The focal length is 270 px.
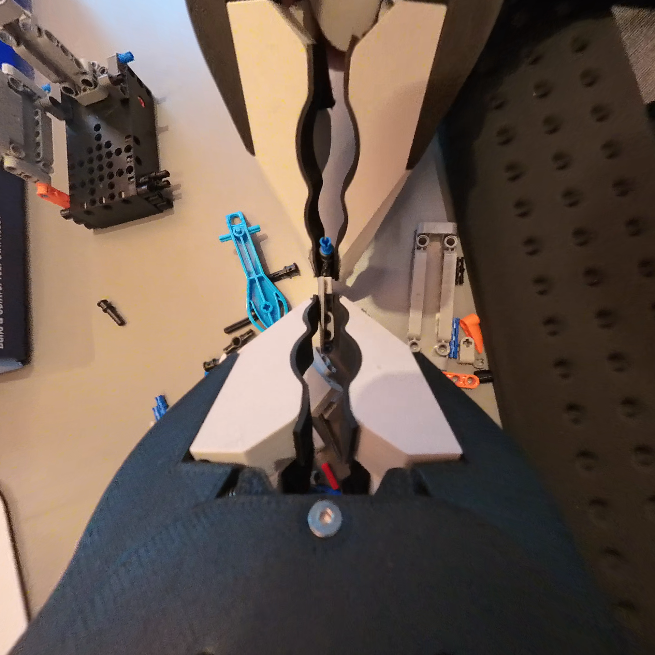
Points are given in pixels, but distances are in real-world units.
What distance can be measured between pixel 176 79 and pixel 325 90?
0.649 ft

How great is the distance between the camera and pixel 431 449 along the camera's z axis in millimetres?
65

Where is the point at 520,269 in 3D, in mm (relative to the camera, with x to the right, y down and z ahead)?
(102, -31, 146)

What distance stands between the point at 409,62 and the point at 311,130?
4.2cm

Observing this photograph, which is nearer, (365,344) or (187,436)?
(187,436)

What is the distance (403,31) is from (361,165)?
0.036 meters

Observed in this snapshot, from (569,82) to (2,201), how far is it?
0.400 meters

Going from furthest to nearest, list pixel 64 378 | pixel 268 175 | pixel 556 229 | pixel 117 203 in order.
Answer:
pixel 64 378 > pixel 117 203 > pixel 556 229 > pixel 268 175

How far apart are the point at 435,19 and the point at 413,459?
11.6 centimetres

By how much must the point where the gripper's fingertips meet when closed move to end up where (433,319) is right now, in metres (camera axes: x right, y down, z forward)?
(0.064, 0.011, 0.015)

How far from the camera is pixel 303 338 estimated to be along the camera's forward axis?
10.1 centimetres

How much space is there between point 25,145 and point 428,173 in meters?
0.268

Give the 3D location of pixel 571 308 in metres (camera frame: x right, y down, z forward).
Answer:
(0.124, -0.010, 0.139)

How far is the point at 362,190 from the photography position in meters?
0.109

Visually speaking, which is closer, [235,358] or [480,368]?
[235,358]

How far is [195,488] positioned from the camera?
57mm

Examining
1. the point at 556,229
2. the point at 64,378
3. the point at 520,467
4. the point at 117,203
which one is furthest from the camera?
the point at 64,378

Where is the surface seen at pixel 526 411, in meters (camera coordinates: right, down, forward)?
(0.103, 0.044, 0.142)

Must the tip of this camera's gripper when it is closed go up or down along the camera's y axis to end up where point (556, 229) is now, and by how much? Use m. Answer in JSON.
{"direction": "up", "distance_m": 0.036}

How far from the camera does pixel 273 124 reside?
0.330ft

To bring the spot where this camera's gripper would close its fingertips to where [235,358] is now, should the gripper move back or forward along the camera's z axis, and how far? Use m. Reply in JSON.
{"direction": "back", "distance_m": 0.060}

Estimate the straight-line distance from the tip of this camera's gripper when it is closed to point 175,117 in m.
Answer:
0.206

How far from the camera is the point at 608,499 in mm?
128

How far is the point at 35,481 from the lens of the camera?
211 millimetres

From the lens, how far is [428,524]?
0.048 m

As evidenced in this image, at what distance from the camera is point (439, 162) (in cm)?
17.8

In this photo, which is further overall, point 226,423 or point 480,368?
point 480,368
